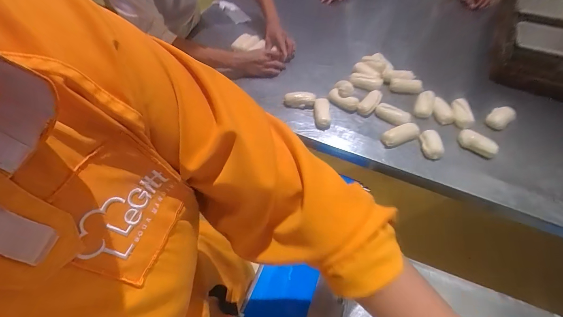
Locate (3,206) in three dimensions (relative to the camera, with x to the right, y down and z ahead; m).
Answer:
(-0.145, 0.025, 0.133)

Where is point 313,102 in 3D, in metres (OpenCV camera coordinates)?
(0.091, -0.157, 0.722)

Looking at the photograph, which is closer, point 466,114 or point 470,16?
point 466,114

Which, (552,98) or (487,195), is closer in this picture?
(487,195)

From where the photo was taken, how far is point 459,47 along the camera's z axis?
0.957 m

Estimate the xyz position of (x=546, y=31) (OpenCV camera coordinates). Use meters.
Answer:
(0.665, -0.318, 0.642)

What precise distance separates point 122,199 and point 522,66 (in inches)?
39.05

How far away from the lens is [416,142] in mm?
637

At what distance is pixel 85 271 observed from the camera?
164 mm

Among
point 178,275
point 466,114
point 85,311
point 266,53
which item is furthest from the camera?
point 266,53

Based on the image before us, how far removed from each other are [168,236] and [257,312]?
17.94 inches

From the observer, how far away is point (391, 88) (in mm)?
765

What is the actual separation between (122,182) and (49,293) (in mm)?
73

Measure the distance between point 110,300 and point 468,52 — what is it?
1.199 metres

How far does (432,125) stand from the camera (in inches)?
27.08

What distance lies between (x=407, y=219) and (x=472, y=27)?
0.754 metres

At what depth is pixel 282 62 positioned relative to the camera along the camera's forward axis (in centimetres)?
85.6

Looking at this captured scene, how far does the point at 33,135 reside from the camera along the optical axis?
136 millimetres

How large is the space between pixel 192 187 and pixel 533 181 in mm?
753

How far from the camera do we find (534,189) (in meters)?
0.577

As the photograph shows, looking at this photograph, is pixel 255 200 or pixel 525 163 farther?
pixel 525 163

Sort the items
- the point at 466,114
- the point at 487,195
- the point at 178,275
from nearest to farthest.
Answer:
the point at 178,275
the point at 487,195
the point at 466,114

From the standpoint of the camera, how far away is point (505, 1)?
822 mm
